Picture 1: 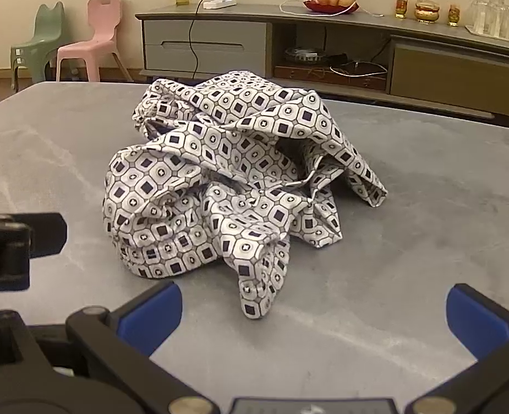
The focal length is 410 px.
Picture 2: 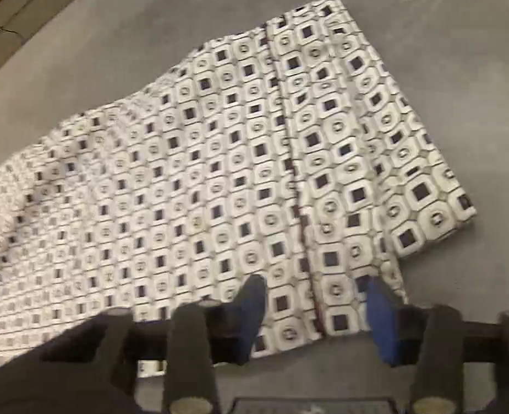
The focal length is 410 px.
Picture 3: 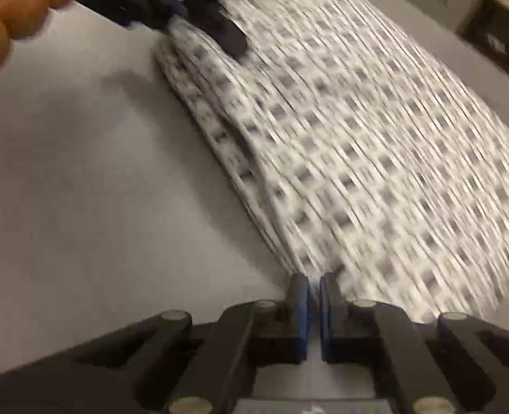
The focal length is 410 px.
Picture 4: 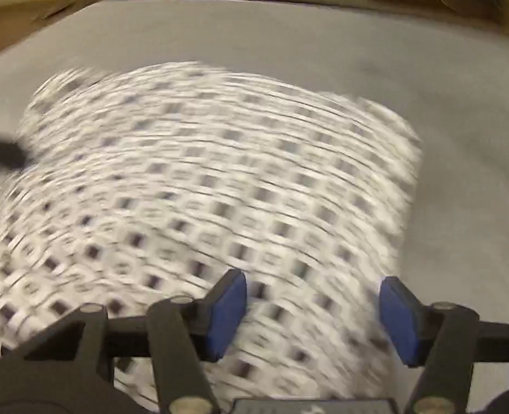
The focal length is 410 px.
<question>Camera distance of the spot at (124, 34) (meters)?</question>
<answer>Roughly 0.47 m</answer>
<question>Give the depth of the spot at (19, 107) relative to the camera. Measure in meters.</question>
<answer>Roughly 0.37 m</answer>
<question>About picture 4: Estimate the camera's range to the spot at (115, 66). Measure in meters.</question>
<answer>Roughly 0.40 m</answer>
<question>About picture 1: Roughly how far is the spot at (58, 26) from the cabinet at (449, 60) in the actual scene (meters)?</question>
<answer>Roughly 2.21 m</answer>
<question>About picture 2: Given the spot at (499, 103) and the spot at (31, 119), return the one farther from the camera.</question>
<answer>The spot at (31, 119)</answer>
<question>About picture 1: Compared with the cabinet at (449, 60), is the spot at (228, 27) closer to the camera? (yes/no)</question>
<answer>No</answer>
